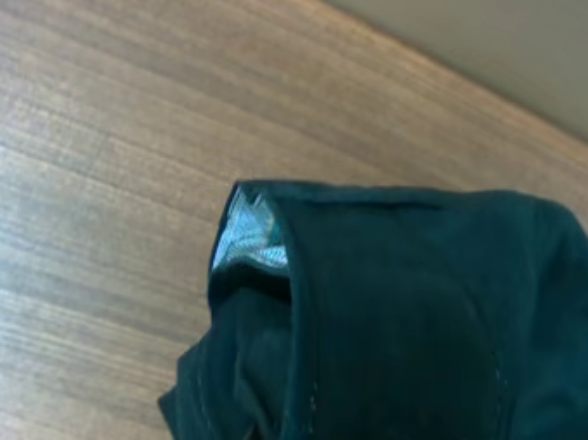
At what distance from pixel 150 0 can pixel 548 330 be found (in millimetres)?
289

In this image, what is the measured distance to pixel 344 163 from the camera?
1.126 ft

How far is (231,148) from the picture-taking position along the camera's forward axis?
0.324 m

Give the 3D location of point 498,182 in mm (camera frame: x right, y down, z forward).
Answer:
(136, -25, 375)

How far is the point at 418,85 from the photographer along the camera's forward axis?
37.8 cm

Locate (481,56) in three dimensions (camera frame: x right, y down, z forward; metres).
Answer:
(0.123, -0.107, 0.373)

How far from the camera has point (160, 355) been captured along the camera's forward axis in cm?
27.7

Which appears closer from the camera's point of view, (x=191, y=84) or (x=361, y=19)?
(x=191, y=84)

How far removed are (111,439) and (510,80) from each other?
12.95 inches

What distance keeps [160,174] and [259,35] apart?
0.112 metres

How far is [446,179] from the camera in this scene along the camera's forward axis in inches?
14.29

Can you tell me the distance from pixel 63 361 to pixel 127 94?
0.482 feet

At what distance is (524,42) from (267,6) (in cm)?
16.0

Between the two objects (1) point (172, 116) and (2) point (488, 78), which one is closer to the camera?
(1) point (172, 116)

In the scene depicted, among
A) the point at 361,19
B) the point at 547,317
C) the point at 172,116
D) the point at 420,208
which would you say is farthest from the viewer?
the point at 361,19

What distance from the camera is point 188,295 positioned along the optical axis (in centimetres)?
29.0

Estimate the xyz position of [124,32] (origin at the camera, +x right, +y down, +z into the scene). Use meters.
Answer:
(-0.097, -0.107, 0.326)

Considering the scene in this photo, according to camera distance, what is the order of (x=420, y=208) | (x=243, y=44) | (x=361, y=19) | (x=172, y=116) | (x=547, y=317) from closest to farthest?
1. (x=420, y=208)
2. (x=547, y=317)
3. (x=172, y=116)
4. (x=243, y=44)
5. (x=361, y=19)

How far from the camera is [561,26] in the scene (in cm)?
32.8

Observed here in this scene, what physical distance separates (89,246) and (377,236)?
0.473 ft

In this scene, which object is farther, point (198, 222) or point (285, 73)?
point (285, 73)

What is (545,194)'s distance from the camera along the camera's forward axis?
0.384 metres

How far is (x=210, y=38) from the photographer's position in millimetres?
341
